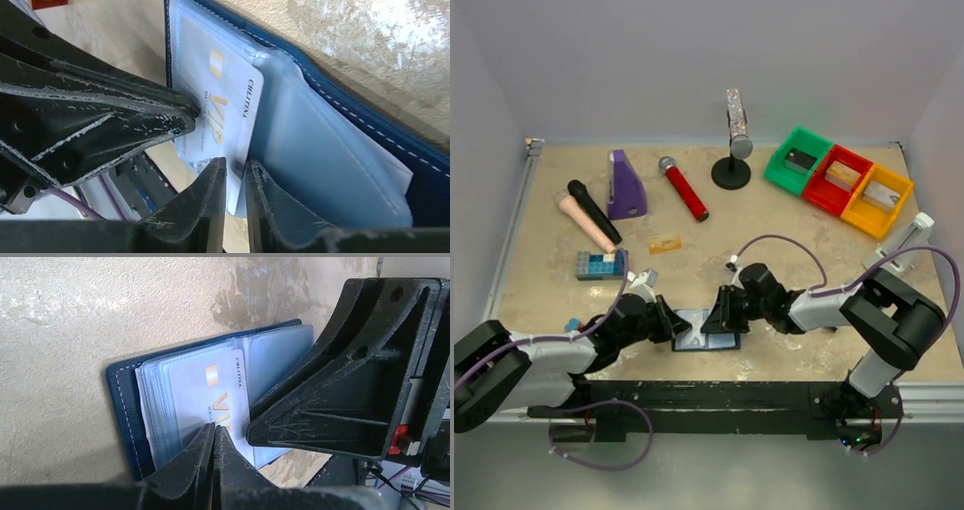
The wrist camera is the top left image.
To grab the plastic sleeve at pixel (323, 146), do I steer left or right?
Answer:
Right
